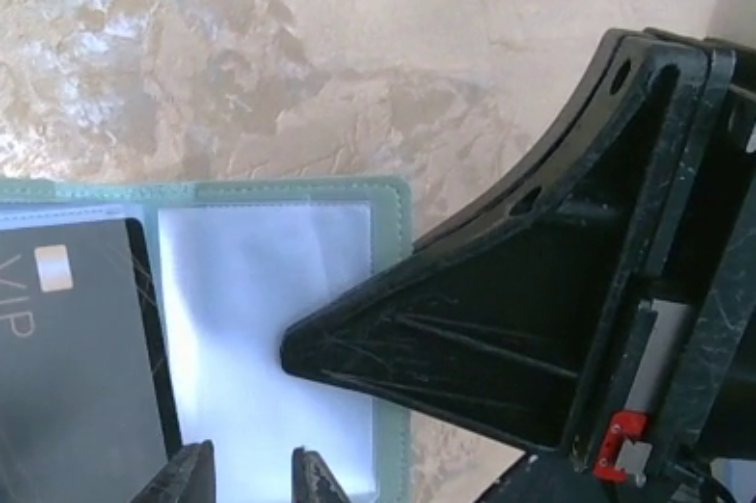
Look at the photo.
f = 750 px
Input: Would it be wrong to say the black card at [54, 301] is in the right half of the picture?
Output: yes
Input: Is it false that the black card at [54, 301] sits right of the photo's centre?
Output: yes
